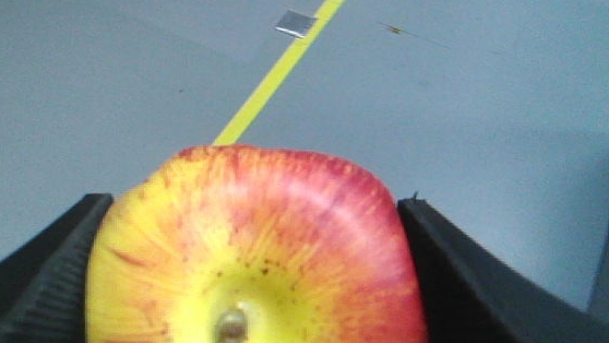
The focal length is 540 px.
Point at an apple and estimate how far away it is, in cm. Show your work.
Location: (253, 262)
Edges: (90, 262), (412, 262)
Span in pixels = 412 - 90 = 322 px
Physical span ~ 5.9 cm
Depth = focal length * physical span / span in pixels = 540 * 5.9 / 322 = 9.9 cm
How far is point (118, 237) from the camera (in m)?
0.100
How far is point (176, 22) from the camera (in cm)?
191.1
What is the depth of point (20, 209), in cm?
148.0
